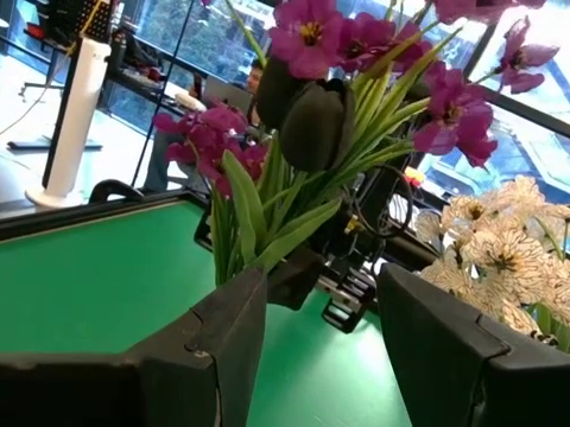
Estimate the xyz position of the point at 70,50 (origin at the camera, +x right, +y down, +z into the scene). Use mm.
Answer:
(-1263, -963, 2255)

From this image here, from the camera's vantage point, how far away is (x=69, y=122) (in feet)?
7.685

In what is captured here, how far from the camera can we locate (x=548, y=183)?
3426mm

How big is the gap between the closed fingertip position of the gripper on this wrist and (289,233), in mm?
140

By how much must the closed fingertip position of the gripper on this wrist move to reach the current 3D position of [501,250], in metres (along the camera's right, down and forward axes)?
(0.086, -0.003, 0.060)

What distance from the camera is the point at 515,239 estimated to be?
0.552 feet

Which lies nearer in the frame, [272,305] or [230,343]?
[230,343]

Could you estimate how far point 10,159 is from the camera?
2.704 m

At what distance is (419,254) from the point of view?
107.1 centimetres

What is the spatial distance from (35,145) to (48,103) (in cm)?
101.3

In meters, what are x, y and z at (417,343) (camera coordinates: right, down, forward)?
(0.027, 0.027, 0.079)

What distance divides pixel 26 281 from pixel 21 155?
294.5 centimetres

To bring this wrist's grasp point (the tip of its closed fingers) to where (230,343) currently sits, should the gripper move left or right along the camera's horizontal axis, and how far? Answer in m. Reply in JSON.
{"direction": "left", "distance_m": 0.020}

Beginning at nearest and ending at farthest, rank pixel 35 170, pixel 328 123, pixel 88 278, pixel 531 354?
pixel 531 354
pixel 328 123
pixel 88 278
pixel 35 170

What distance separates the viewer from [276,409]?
1.421ft

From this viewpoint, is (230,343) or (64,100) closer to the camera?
(230,343)

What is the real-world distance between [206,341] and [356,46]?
0.569 feet

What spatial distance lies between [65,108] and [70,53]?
12.36 inches

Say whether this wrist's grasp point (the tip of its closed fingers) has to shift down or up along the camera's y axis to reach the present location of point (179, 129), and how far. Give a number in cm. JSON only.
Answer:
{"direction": "up", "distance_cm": 7.5}

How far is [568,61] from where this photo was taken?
323.8 centimetres

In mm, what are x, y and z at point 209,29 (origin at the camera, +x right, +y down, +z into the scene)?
(-770, -1889, 3931)

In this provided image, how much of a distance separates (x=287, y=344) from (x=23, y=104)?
4.257 m

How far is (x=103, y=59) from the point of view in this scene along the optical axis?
220.7 cm

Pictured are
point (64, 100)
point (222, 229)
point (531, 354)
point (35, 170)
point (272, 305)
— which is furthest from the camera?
point (35, 170)

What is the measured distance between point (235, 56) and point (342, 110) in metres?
4.054

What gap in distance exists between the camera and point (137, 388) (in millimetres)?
35
